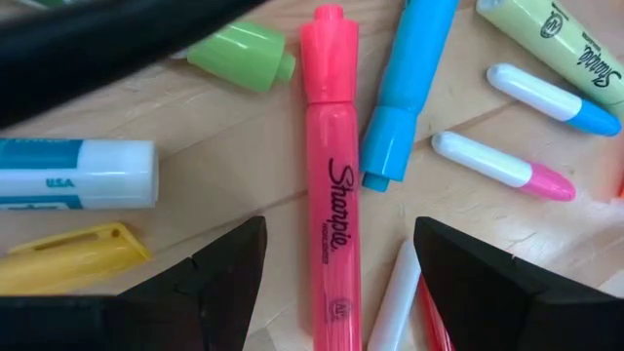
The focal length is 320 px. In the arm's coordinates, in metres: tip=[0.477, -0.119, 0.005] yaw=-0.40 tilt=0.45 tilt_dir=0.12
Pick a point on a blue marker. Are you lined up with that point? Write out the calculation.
Blue marker: at (408, 101)
Where the gripper would land: (343, 233)
Offset right in the image ≈ 0.021 m
Offset up in the image ≈ 0.045 m
Image right, in the arm's axes = (cos(yaw), sin(yaw)) = (cos(-0.40), sin(-0.40)) = (0.921, -0.389)
Image up, in the arm's axes = (-sin(yaw), cos(yaw)) = (0.389, 0.921)
Move = offset right · image right + offset up · image up = 0.021 · (0.921, -0.389) + 0.045 · (0.389, 0.921) = (0.037, 0.033) m
Target = tip + move = (0.477, -0.119) + (0.037, 0.033) = (0.514, -0.086) m
Distance to move = √(0.037² + 0.033²) = 0.050 m
Lined up (within 0.02 m)? 0.050 ≥ 0.02, so no
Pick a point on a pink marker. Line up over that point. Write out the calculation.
Pink marker: at (328, 34)
Where the gripper would land: (343, 233)
Offset right in the image ≈ -0.008 m
Offset up in the image ≈ 0.064 m
Image right, in the arm's axes = (cos(yaw), sin(yaw)) = (cos(-0.40), sin(-0.40)) = (0.921, -0.389)
Image up, in the arm's axes = (-sin(yaw), cos(yaw)) = (0.389, 0.921)
Move = offset right · image right + offset up · image up = -0.008 · (0.921, -0.389) + 0.064 · (0.389, 0.921) = (0.018, 0.062) m
Target = tip + move = (0.477, -0.119) + (0.018, 0.062) = (0.495, -0.057) m
Distance to move = √(0.018² + 0.062²) = 0.065 m
Already lined up (within 0.02 m)? 0.065 ≥ 0.02, so no
